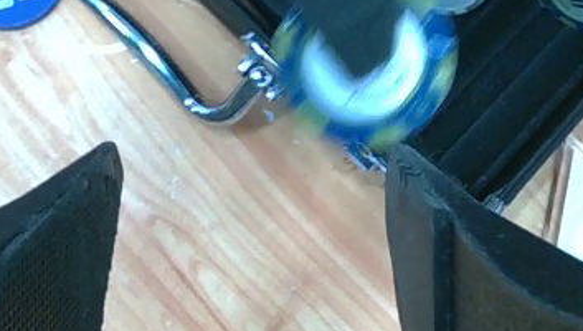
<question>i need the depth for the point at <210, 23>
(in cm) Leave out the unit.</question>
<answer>30.1</answer>
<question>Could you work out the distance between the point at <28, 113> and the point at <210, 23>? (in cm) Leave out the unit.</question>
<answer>8.4</answer>
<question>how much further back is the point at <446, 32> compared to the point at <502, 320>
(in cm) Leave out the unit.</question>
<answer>8.5</answer>
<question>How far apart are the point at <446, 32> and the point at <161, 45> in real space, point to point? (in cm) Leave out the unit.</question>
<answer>16.8</answer>
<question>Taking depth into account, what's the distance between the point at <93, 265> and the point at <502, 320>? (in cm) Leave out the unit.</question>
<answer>7.6</answer>
